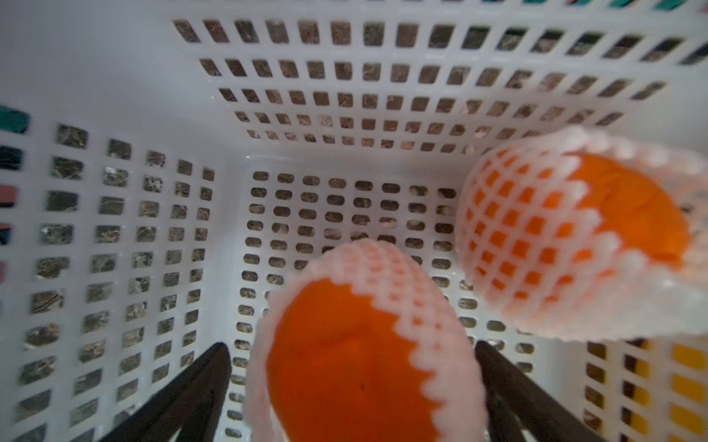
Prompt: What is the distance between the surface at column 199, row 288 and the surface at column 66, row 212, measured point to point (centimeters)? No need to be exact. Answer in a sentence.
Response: A string stretched from the surface at column 199, row 288 to the surface at column 66, row 212 would measure 7 cm.

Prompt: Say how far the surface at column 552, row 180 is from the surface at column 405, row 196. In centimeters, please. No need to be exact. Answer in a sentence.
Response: The 3D distance between the surface at column 552, row 180 and the surface at column 405, row 196 comes to 7 cm.

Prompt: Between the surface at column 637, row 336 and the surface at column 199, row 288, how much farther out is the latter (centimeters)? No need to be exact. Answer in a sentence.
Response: The range offset of the surface at column 199, row 288 beyond the surface at column 637, row 336 is 6 cm.

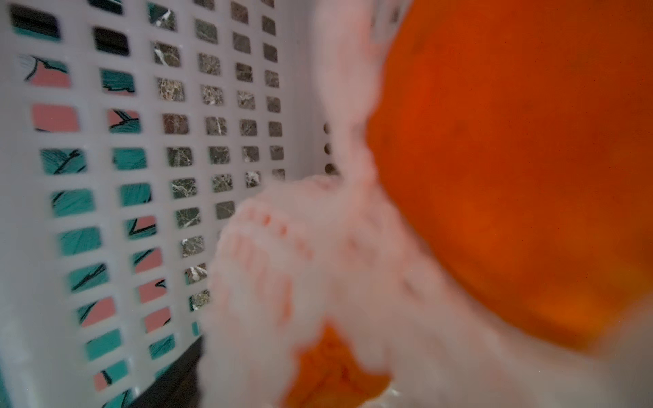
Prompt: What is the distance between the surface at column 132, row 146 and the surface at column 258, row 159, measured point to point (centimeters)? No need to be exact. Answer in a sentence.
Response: A string stretched from the surface at column 132, row 146 to the surface at column 258, row 159 would measure 5 cm.

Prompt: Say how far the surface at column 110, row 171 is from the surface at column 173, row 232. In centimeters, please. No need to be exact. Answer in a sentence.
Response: The 3D distance between the surface at column 110, row 171 and the surface at column 173, row 232 comes to 3 cm.

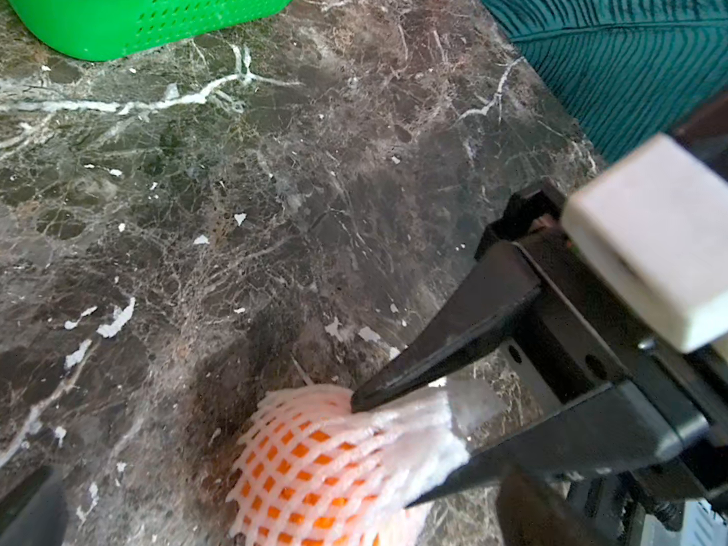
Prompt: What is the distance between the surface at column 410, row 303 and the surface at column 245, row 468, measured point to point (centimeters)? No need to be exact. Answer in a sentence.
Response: A string stretched from the surface at column 410, row 303 to the surface at column 245, row 468 would measure 16 cm.

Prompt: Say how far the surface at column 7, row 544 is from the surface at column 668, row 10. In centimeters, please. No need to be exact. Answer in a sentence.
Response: The 3D distance between the surface at column 7, row 544 and the surface at column 668, row 10 comes to 69 cm.

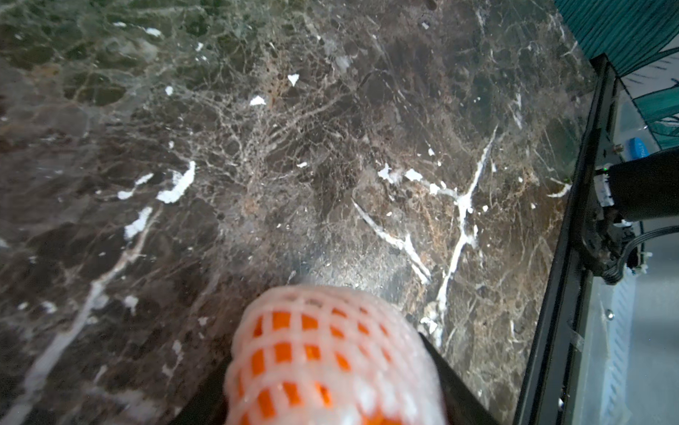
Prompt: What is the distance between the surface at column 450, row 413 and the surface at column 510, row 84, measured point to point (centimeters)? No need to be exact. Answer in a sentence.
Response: A string stretched from the surface at column 450, row 413 to the surface at column 510, row 84 would measure 31 cm.

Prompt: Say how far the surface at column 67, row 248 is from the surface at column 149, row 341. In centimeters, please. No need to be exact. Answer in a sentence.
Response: The 3D distance between the surface at column 67, row 248 and the surface at column 149, row 341 comes to 4 cm.

